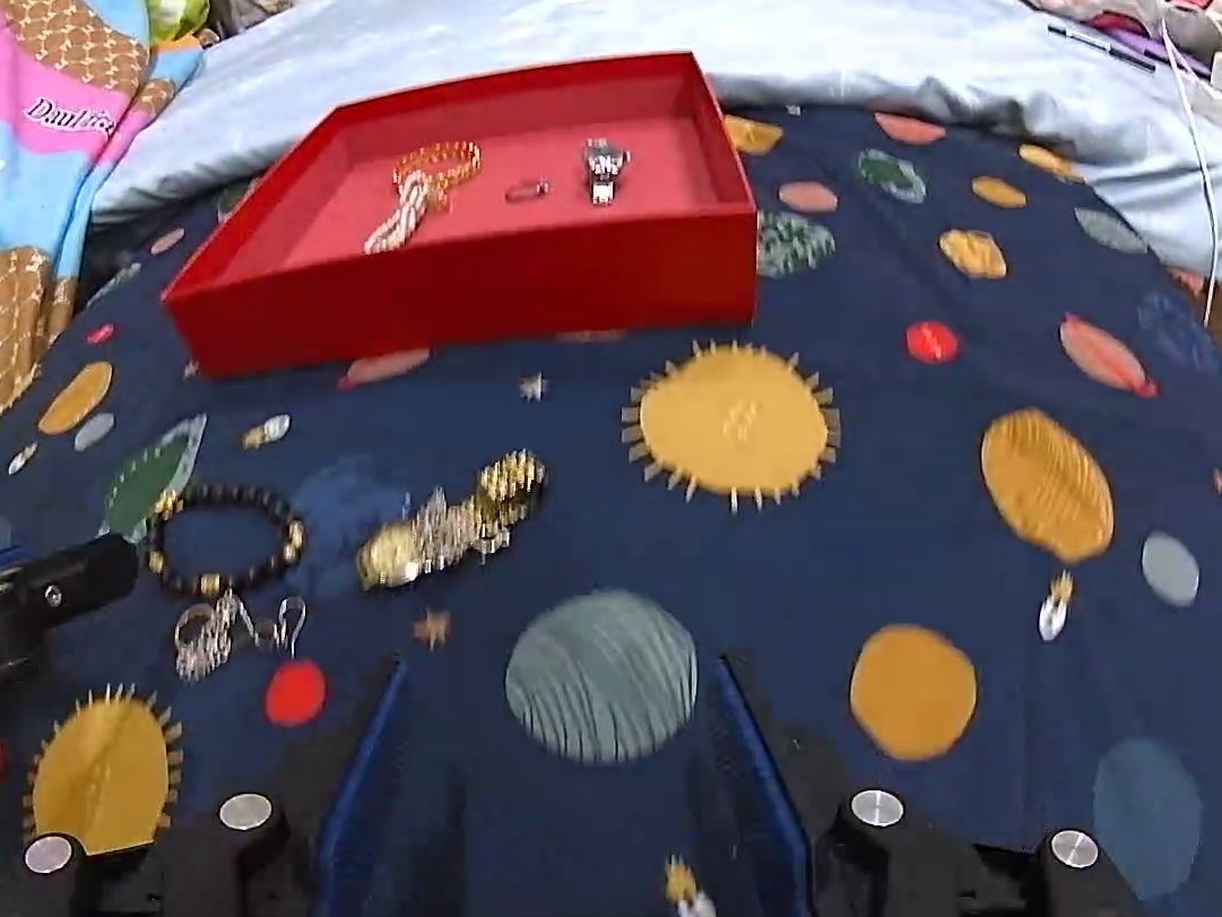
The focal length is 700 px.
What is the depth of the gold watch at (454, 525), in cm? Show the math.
Physical span ≈ 6.3 cm
Edges: (357, 574), (545, 481)
Apparent span = sqrt((545 - 357)^2 + (574 - 481)^2) = 210 px
Distance = focal length * physical span / apparent span = 700 * 6.3 / 210 = 21.0 cm
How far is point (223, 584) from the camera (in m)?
0.211
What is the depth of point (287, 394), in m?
0.272
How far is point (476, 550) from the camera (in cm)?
20.7
